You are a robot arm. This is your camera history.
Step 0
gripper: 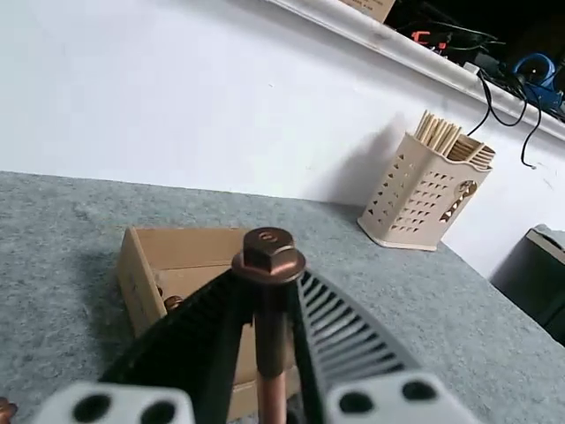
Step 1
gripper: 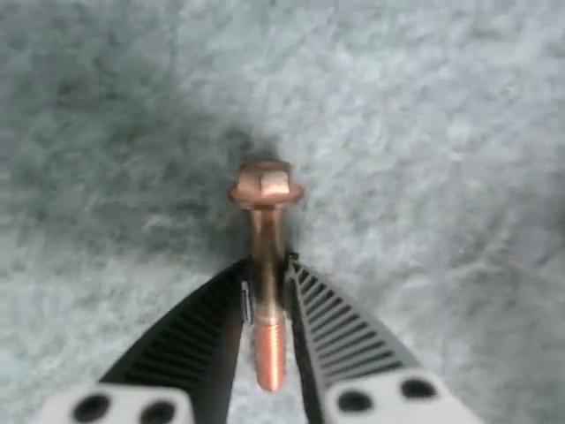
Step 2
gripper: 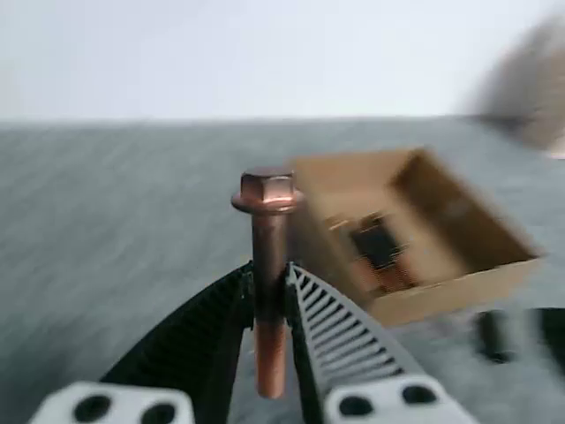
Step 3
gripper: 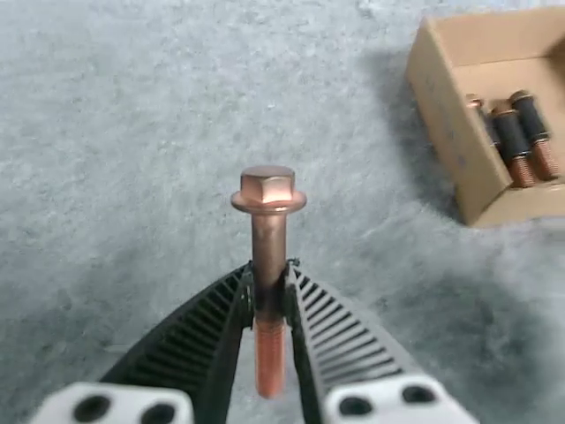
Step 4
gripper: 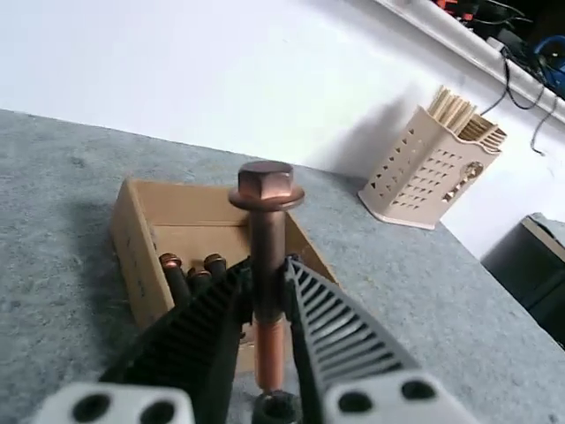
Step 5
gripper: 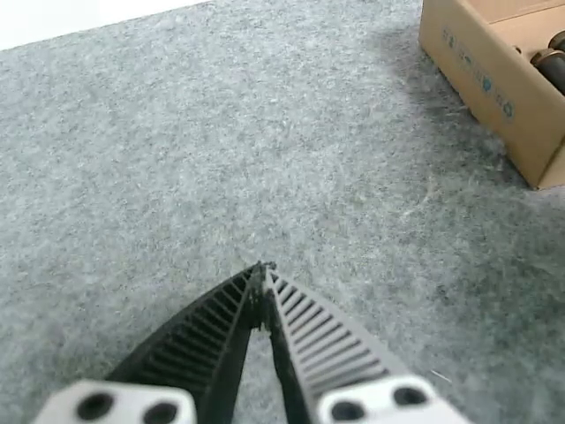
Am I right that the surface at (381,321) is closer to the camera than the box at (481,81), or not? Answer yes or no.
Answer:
Yes
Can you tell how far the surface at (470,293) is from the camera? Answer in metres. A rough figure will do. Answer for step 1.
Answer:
About 0.13 metres from the camera.
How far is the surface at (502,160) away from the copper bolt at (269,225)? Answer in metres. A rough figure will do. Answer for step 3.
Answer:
Roughly 0.23 metres.
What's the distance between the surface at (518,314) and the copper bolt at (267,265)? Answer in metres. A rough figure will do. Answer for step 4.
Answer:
They're about 0.63 metres apart.
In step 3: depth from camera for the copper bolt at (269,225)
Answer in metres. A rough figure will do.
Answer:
Somewhere near 0.12 metres.
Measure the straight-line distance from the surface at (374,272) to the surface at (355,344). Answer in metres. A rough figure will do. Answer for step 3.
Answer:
About 0.17 metres.
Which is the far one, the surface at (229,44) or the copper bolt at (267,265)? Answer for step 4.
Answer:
The surface at (229,44) is the farther one.
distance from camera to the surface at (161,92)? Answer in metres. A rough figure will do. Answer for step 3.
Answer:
The depth is 0.33 metres.
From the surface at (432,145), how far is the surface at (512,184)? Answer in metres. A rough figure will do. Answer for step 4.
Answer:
Just about 0.46 metres.
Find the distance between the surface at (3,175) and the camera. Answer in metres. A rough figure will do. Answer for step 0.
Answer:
Close to 0.40 metres.
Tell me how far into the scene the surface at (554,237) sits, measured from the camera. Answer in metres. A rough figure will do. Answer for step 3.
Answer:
The surface at (554,237) sits about 0.27 metres away.
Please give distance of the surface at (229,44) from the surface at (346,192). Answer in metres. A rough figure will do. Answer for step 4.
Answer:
Just about 0.32 metres.
